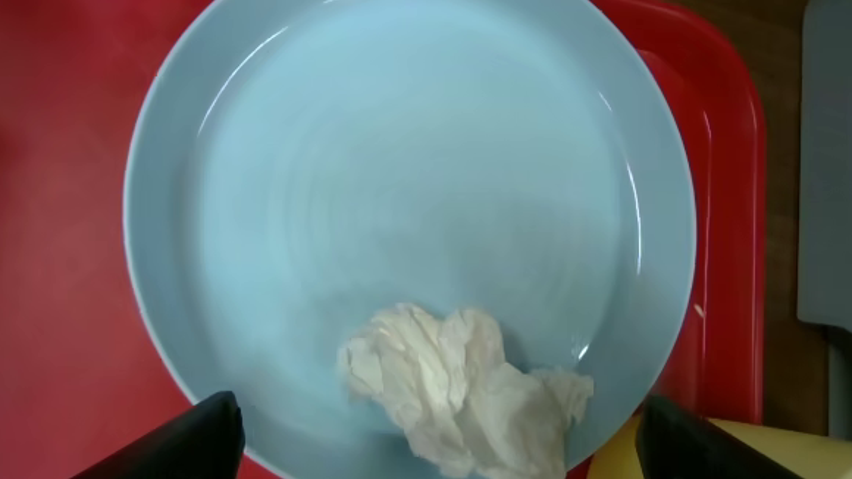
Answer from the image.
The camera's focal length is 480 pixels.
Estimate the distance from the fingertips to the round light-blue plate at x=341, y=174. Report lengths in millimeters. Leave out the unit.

96

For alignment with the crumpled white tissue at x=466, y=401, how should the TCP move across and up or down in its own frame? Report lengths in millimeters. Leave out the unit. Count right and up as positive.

(7, -23)

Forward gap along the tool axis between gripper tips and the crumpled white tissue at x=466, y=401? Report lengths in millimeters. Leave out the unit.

28

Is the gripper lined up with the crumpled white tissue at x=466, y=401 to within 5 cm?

yep

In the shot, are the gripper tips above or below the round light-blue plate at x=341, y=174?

below

